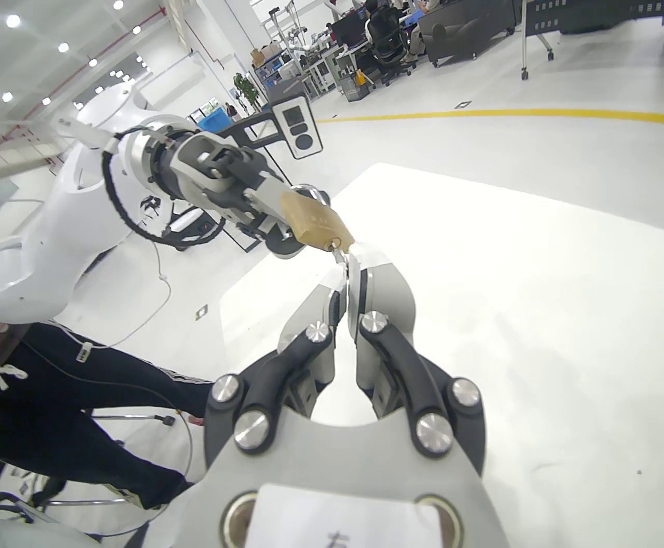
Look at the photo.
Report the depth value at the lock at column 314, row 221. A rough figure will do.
6 inches from the camera.

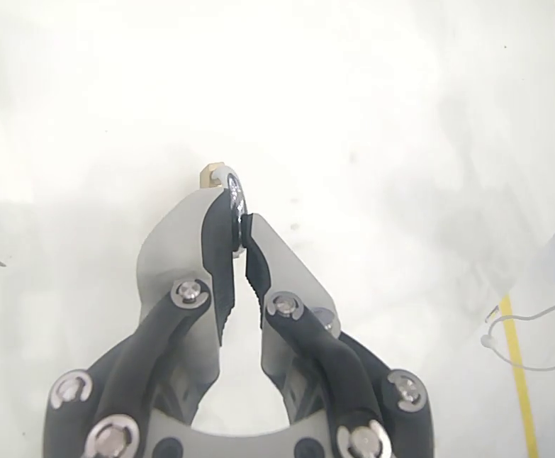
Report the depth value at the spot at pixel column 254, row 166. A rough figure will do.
9 inches from the camera.

